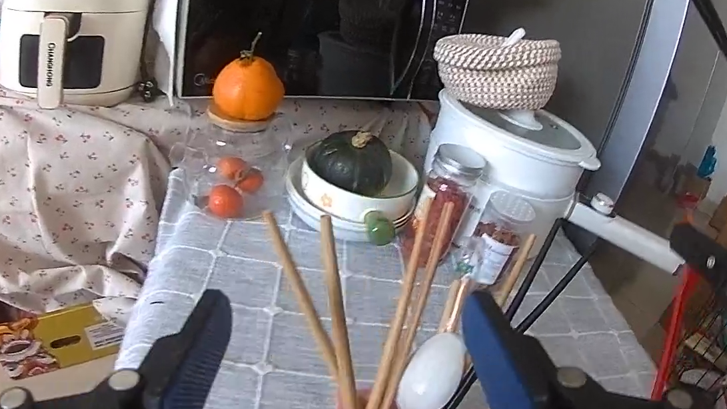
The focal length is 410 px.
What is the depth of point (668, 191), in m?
0.85
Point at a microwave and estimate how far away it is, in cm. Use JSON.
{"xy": [346, 9], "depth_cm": 54.9}
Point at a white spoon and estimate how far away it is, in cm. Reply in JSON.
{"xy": [428, 385], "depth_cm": 21.0}
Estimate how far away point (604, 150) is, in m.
0.61
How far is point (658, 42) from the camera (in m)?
0.49
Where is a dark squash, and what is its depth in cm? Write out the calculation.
Location: (354, 162)
Opposite edges: (313, 145), (391, 173)
Size in pixels = sqrt((391 - 313)^2 + (173 - 145)^2) = 83 px
Real size ≈ 10.5 cm
Distance from the camera = focal length * real size / size in pixels = 410 * 10.5 / 83 = 51.9 cm
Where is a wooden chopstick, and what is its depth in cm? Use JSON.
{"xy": [346, 379], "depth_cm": 20.7}
